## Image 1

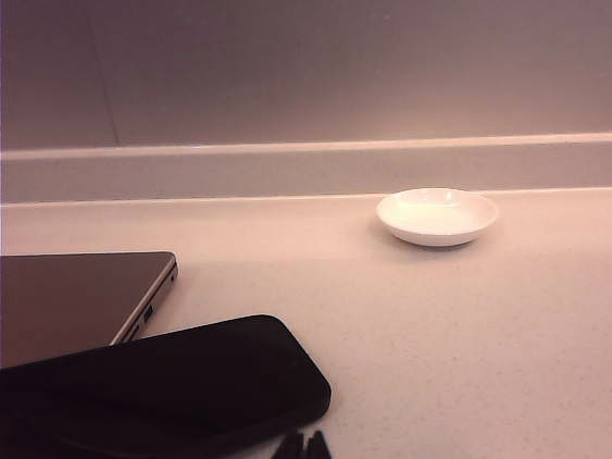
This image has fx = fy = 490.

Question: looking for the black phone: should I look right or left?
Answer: left

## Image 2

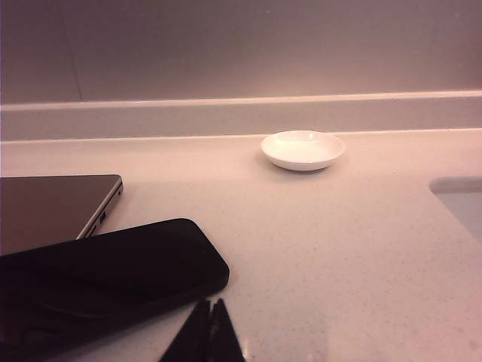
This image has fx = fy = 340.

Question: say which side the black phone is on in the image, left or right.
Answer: left

